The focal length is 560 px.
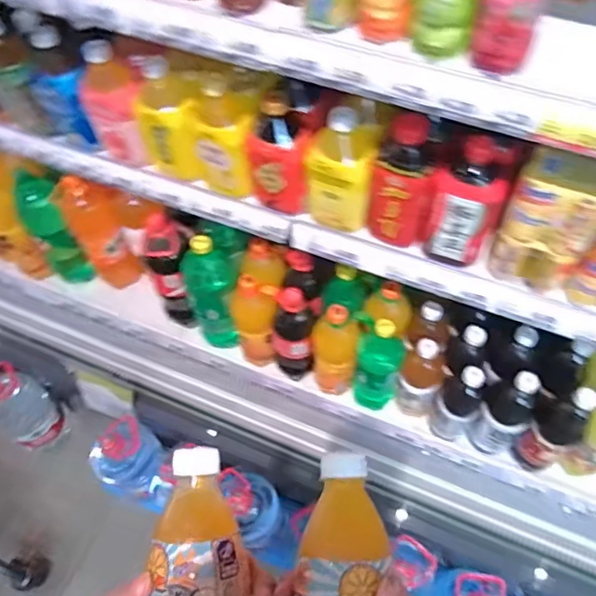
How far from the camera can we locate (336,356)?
1106 millimetres

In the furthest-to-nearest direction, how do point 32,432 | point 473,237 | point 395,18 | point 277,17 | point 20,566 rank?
point 32,432
point 20,566
point 473,237
point 277,17
point 395,18

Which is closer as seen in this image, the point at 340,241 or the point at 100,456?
the point at 340,241

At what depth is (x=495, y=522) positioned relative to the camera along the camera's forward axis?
117.5 cm

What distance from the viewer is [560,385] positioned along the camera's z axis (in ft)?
3.232

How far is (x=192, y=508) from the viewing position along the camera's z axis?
13.84 inches

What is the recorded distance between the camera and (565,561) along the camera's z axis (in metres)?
1.145

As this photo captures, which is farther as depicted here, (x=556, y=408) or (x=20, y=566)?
(x=20, y=566)

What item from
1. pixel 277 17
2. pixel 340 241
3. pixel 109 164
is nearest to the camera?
pixel 277 17

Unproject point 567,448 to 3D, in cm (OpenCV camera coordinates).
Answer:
(49.1, 27.6, 99.7)

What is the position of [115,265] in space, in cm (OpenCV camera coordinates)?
(-43.1, -7.0, 135.6)

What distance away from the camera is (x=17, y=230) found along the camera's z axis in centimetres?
128.6

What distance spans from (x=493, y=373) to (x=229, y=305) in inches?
21.02

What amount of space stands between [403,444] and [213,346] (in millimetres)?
478

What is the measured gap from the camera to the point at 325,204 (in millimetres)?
888

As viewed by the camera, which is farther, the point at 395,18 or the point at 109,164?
the point at 109,164

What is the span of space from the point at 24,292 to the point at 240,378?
0.612m

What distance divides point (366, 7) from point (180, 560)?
1.839 feet

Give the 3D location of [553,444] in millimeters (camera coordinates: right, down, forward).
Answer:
(467, 271, 1002)

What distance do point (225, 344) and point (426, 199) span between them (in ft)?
2.052

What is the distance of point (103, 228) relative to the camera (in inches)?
50.44

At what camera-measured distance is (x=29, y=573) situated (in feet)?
4.276

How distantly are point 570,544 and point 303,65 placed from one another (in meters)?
1.070
